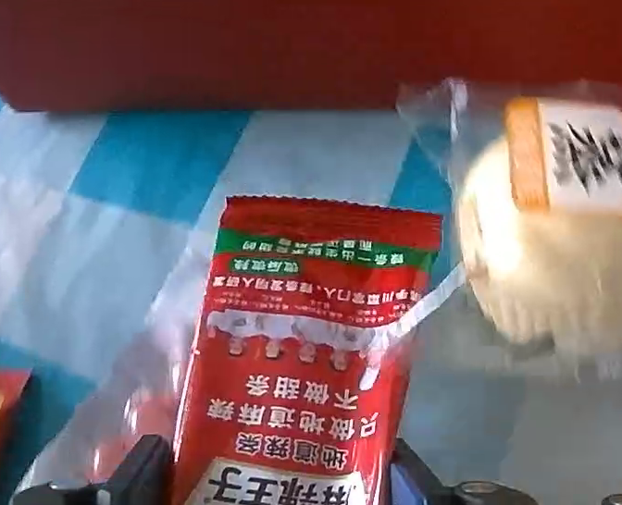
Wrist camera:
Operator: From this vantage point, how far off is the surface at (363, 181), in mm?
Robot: ~206 millimeters
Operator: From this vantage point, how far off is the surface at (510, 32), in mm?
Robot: ~173 millimeters
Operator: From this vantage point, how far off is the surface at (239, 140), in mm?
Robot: ~221 millimeters
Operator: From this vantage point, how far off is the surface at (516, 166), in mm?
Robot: ~145 millimeters
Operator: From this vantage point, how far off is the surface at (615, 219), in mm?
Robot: ~135 millimeters
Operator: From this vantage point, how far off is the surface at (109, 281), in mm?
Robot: ~208 millimeters
